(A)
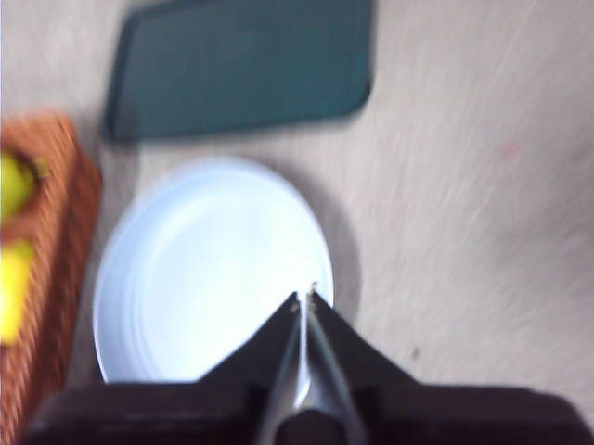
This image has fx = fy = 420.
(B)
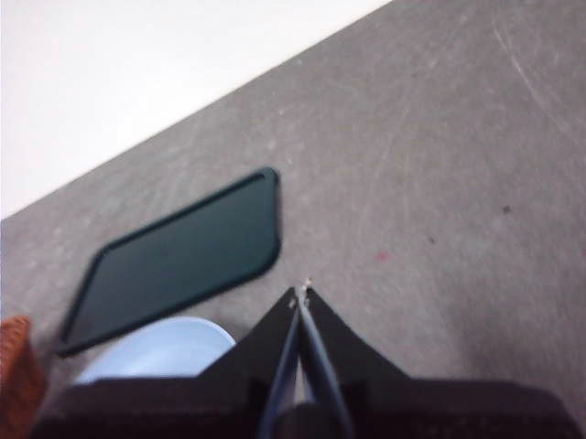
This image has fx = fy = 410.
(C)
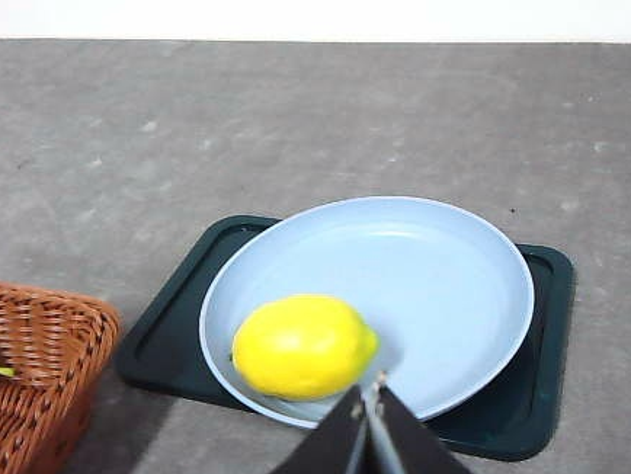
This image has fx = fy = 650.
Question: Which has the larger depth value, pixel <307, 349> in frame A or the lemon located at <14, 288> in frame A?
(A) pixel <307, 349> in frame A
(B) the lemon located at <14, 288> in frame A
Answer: B

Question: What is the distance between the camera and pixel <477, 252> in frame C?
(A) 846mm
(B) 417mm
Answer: B

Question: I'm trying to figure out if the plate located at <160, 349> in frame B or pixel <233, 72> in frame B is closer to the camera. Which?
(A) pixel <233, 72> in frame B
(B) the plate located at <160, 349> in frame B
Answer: B

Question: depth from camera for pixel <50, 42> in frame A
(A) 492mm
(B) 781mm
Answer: A

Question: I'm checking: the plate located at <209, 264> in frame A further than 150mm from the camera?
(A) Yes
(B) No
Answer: A

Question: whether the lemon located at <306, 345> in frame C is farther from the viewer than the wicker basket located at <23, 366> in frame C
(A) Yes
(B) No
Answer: B

